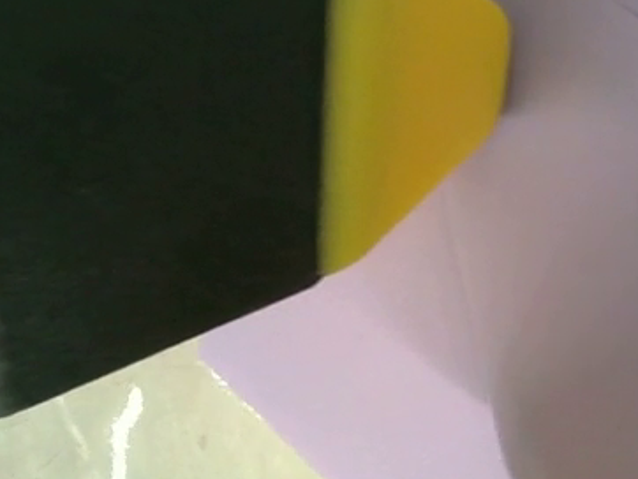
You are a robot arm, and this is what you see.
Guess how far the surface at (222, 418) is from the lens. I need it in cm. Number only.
15
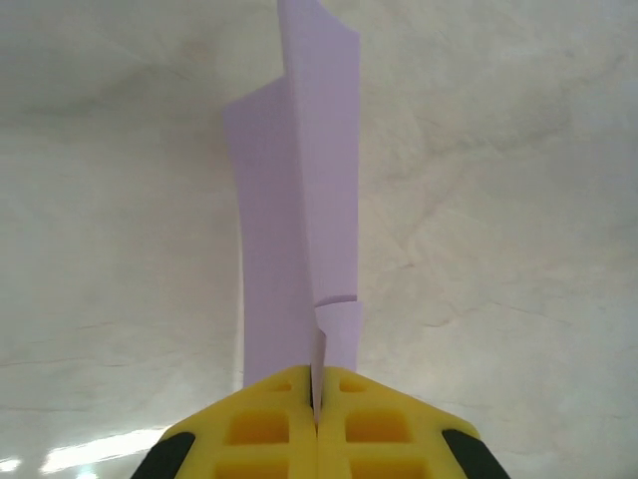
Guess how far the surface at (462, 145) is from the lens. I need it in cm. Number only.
28
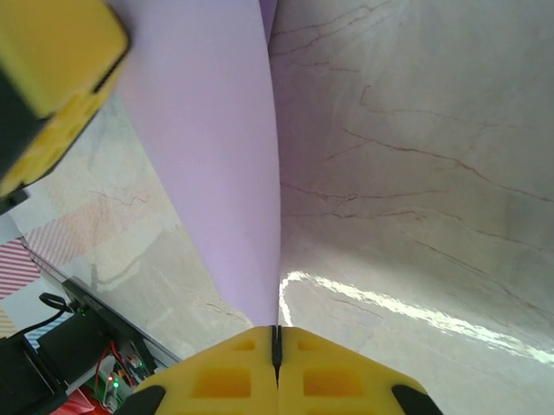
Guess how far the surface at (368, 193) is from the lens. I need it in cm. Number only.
9
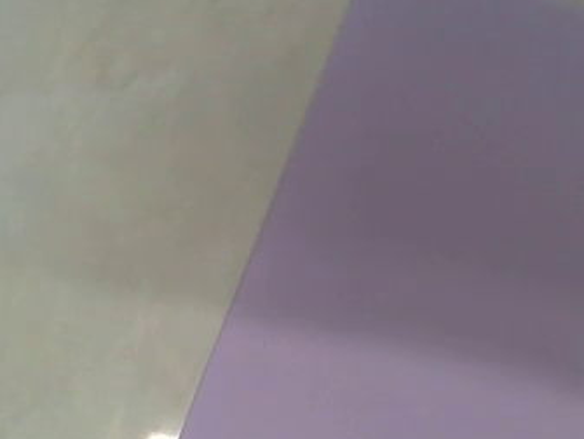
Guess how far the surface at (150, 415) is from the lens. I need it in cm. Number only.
14
